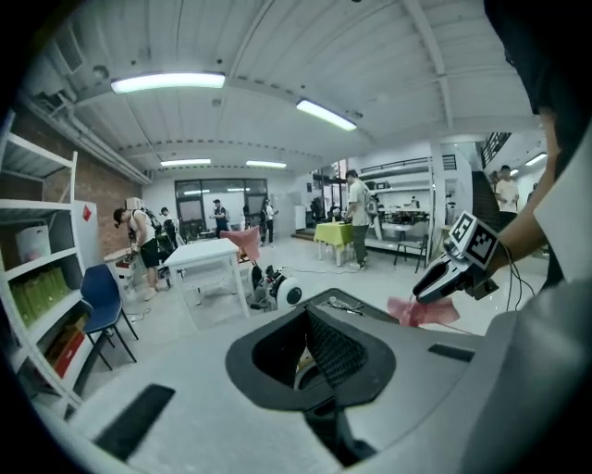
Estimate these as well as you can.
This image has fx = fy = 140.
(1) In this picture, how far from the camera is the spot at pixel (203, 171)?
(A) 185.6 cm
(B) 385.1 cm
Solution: B
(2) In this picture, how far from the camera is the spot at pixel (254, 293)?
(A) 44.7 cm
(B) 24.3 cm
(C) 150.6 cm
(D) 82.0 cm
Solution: C
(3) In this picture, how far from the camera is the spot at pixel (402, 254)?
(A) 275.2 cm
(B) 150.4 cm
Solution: A
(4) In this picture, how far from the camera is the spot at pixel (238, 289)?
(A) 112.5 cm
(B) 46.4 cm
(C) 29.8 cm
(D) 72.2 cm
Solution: A
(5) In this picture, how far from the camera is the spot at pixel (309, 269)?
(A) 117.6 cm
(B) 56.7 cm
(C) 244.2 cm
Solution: C
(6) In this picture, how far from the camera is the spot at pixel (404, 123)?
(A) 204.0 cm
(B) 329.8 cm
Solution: A
